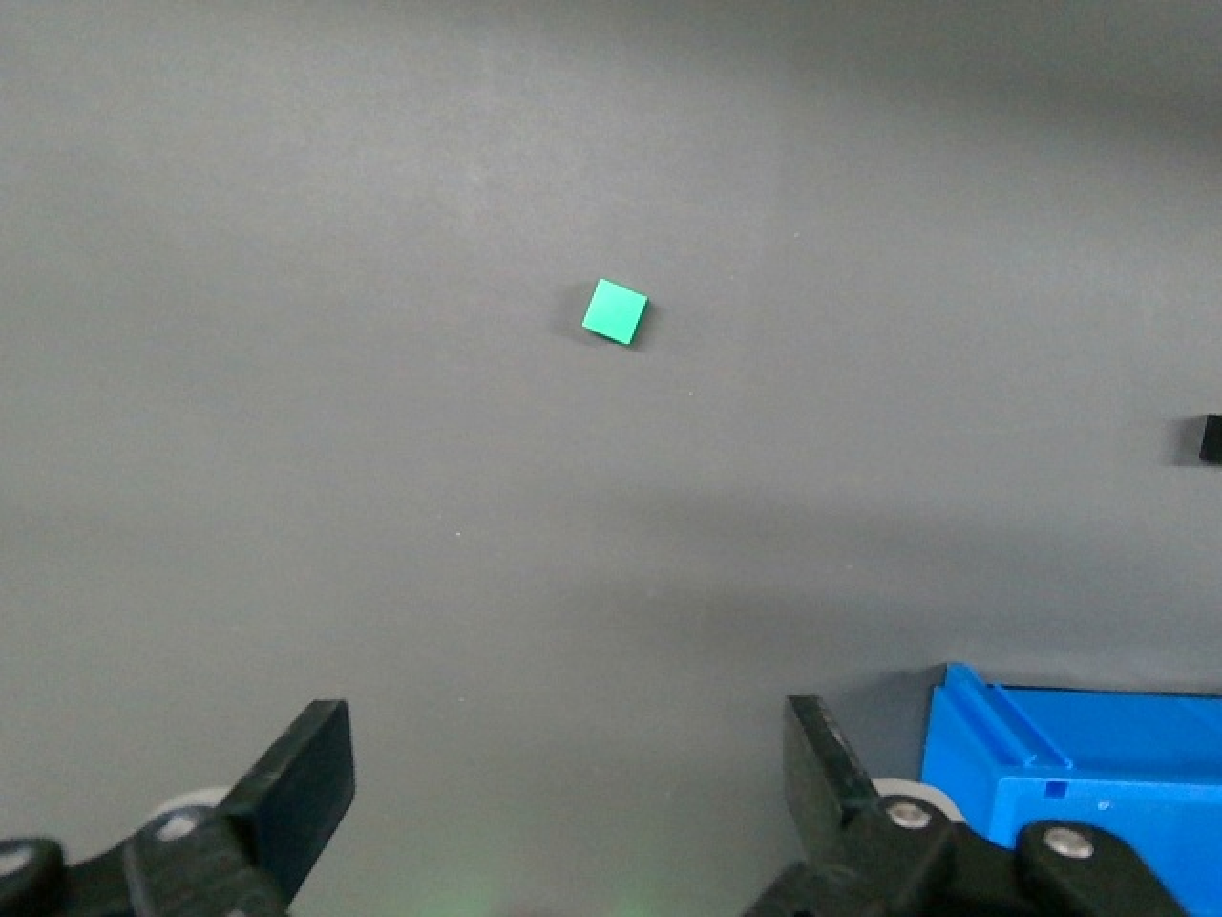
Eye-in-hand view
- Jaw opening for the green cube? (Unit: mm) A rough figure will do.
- 37 millimetres
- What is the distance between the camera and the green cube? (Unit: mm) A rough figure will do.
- 523 millimetres
